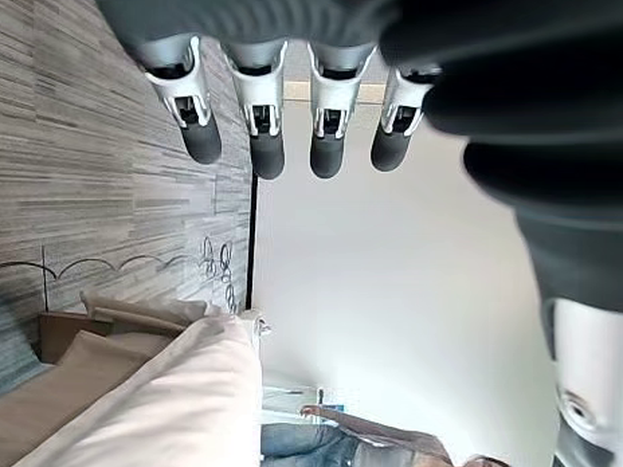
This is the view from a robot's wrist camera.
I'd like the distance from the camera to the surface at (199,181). 191.8 centimeters from the camera.
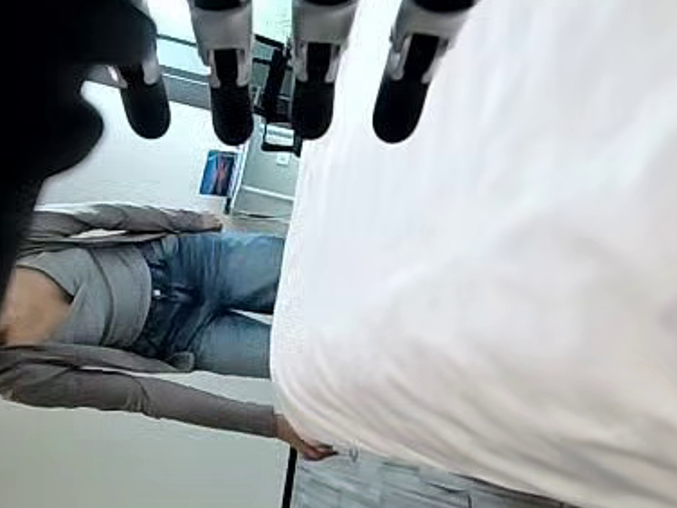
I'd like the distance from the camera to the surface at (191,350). 115.5 centimeters from the camera.
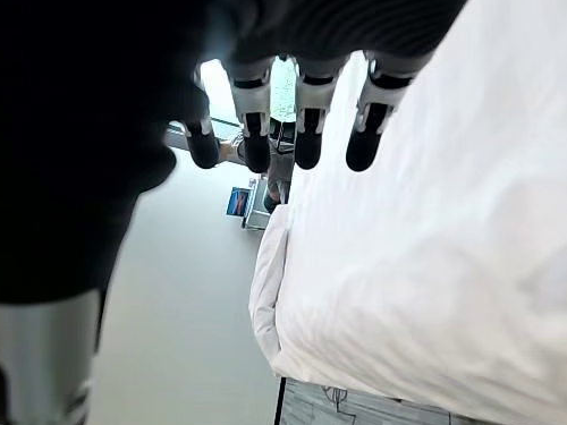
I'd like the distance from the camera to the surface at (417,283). 32.0 centimeters from the camera.
